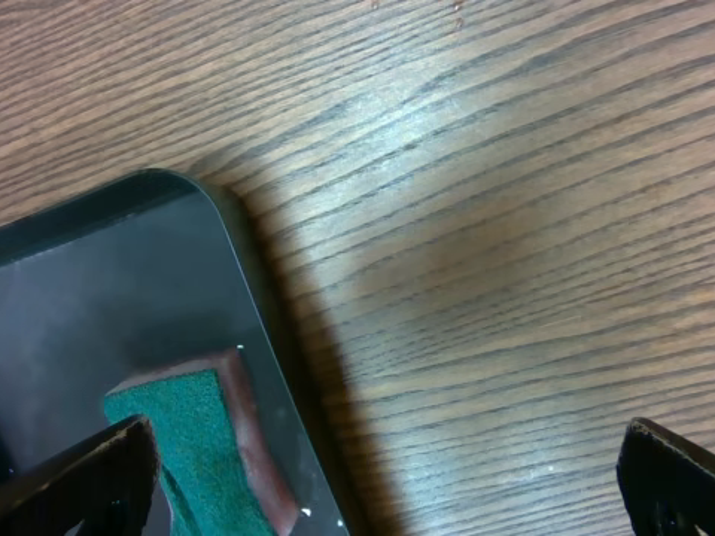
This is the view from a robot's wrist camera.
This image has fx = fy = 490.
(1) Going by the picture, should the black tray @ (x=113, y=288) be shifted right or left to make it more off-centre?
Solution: left
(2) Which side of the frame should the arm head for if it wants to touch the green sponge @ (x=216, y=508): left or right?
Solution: left
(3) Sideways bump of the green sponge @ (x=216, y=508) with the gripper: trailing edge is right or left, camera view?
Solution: right
